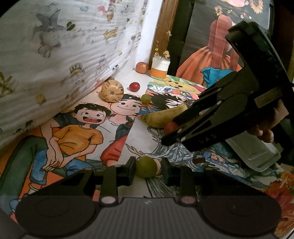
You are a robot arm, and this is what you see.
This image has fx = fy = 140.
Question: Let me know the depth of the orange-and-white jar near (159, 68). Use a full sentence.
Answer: Seen from the camera, the orange-and-white jar near (159, 68) lies at a depth of 57.2 cm.

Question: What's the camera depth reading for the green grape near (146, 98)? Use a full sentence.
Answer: From where the picture was taken, the green grape near (146, 98) is about 32.8 cm away.

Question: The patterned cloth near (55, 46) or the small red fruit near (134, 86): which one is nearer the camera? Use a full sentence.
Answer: Of the patterned cloth near (55, 46) and the small red fruit near (134, 86), the camera is closer to the patterned cloth.

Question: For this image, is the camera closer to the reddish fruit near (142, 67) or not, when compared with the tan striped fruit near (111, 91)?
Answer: no

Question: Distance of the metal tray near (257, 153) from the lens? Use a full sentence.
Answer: Along the camera's viewing axis, the metal tray near (257, 153) is 25.5 cm out.

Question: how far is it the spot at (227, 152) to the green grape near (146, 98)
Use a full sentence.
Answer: From the spot at (227, 152) to the green grape near (146, 98) it is 22.2 cm.

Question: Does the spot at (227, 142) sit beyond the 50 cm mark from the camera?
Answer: no

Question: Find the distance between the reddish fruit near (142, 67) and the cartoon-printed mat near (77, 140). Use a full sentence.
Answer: The 3D distance between the reddish fruit near (142, 67) and the cartoon-printed mat near (77, 140) comes to 52.6 cm.

